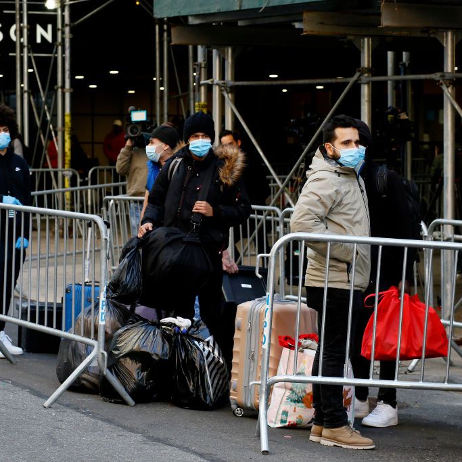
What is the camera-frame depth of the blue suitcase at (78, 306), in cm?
1391.2
